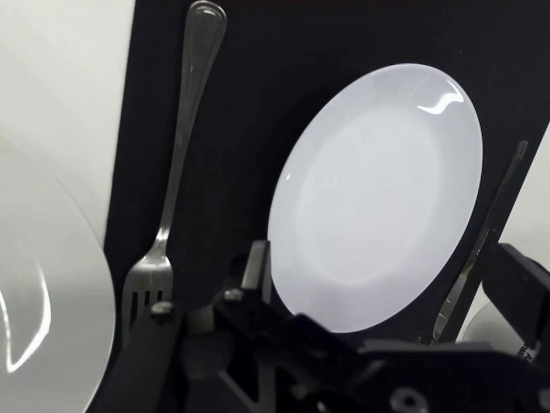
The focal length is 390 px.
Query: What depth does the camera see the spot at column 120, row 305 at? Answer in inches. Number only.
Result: 8.4
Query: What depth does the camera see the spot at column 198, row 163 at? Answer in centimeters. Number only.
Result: 20.6
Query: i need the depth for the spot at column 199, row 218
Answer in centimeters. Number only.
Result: 21.7
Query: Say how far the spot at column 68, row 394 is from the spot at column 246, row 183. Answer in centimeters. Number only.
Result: 13.8
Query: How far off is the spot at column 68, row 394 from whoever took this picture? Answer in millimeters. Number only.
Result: 201
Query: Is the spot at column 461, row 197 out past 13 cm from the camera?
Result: yep
